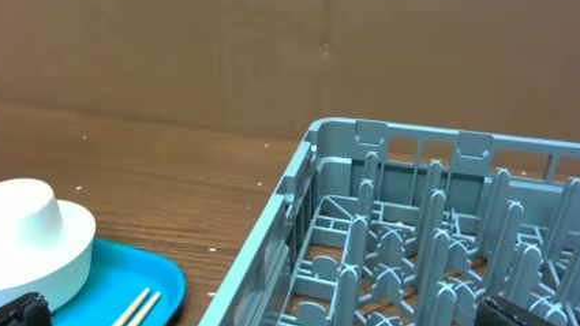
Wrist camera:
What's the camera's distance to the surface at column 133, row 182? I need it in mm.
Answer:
The camera is 524 millimetres from the surface at column 133, row 182.
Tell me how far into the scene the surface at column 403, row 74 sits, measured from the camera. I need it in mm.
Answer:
It's roughly 571 millimetres from the lens.
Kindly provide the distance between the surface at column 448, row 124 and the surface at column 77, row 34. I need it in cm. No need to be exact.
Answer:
About 56 centimetres, straight-line.
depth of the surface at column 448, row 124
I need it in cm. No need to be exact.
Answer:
That's 58 centimetres.
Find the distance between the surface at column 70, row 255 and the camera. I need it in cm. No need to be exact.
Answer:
The depth is 32 centimetres.
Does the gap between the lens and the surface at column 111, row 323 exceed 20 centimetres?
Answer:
yes
